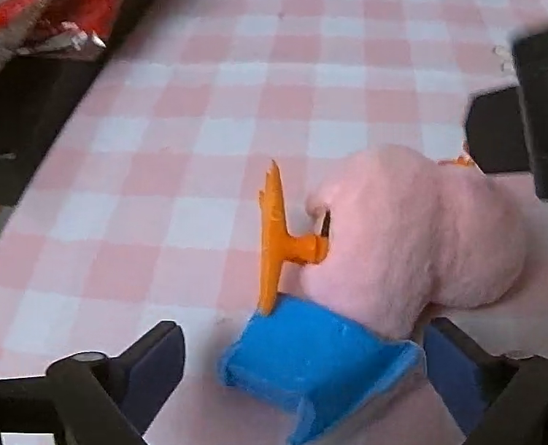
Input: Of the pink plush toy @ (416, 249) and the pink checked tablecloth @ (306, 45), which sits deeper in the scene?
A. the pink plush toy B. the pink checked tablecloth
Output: B
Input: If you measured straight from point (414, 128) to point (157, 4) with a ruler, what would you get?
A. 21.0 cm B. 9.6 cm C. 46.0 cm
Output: A
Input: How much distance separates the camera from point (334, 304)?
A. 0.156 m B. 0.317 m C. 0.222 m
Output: A
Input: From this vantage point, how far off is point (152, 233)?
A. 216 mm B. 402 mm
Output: A
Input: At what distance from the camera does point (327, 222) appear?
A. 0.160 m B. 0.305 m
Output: A
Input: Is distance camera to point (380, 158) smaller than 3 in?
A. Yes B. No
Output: B
